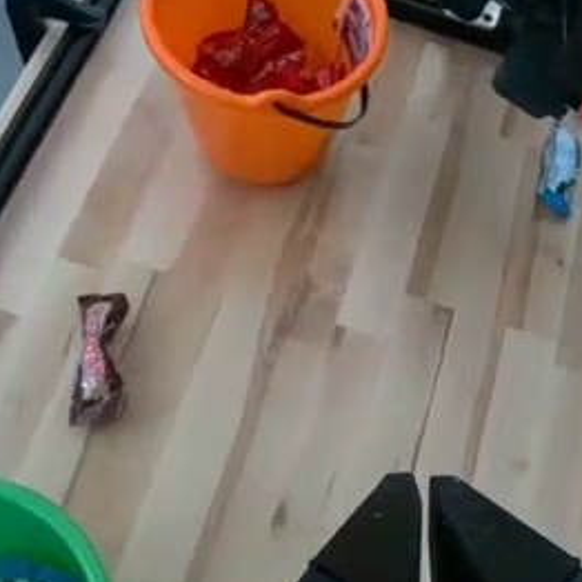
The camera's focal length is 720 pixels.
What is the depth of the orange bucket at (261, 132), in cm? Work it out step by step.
Real span ≈ 12.7 cm
Opposite edges: (174, 78), (369, 78)
Apparent span = 369 - 174 = 195 px
Distance from the camera = focal length * real span / apparent span = 720 * 12.7 / 195 = 46.9 cm
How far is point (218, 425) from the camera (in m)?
0.517
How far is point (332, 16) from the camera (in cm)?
54.9
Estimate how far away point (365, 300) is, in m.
0.569
